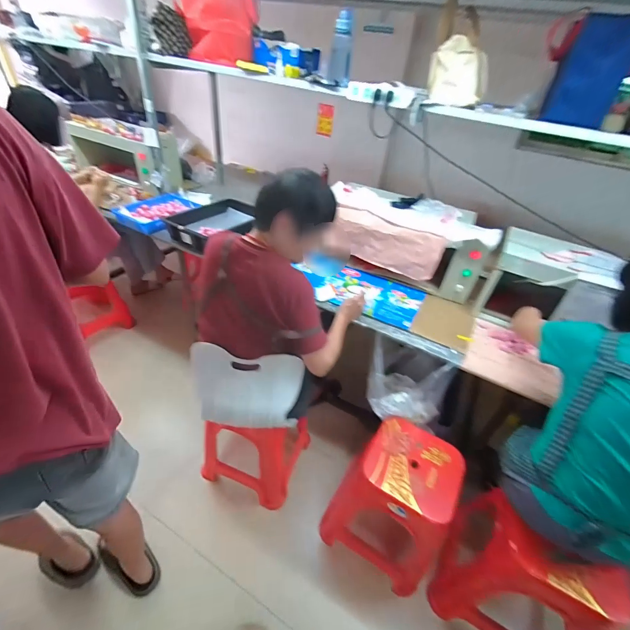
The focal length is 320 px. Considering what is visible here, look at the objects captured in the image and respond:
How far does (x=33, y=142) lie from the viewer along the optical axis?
47.1cm

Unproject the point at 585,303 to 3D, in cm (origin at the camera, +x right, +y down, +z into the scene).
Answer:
(84.5, -3.1, 101.6)

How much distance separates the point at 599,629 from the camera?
805mm

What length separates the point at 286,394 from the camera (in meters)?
0.989

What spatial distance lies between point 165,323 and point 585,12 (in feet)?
8.544

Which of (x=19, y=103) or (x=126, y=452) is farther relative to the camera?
(x=19, y=103)

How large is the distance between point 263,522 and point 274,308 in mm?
1181

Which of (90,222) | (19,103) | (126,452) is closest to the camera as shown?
(90,222)

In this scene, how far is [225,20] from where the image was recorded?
1.349m

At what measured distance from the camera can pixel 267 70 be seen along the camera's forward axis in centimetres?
133.3

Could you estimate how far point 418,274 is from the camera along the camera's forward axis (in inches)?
51.99

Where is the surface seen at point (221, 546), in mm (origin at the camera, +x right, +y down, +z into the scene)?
(-428, 1064, 1390)

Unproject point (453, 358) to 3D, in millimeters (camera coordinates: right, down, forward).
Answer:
(474, 155, 1091)

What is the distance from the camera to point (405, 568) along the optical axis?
1037mm

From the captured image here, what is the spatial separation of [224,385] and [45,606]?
0.987 m

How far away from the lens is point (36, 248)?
0.470 m

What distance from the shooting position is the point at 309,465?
4.942 ft

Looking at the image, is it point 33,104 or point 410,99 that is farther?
point 33,104

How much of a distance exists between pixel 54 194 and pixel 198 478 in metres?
1.377

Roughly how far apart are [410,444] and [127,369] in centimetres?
125.6

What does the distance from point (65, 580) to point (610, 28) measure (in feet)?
7.778

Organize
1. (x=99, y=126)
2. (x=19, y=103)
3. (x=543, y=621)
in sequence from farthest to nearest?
1. (x=99, y=126)
2. (x=19, y=103)
3. (x=543, y=621)
